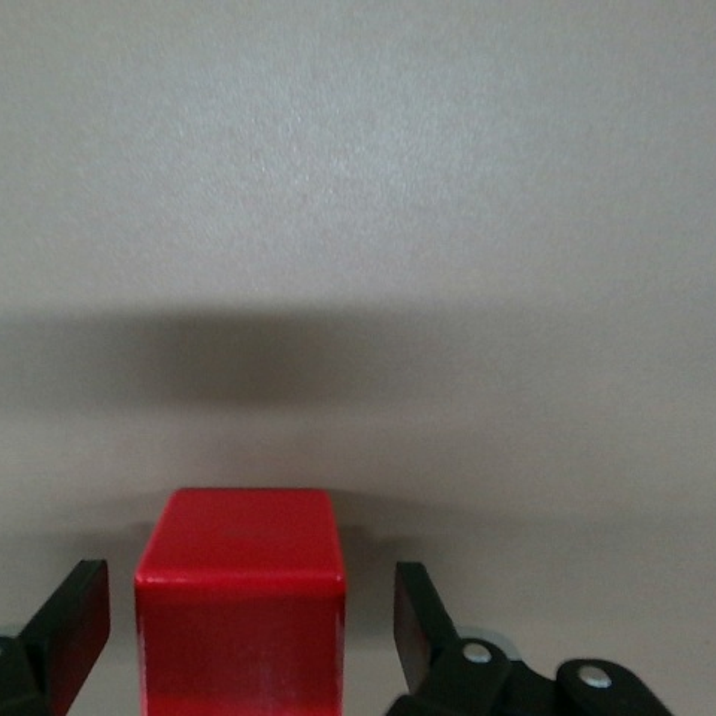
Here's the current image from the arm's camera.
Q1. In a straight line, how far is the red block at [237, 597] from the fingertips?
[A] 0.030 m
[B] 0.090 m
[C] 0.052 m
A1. A

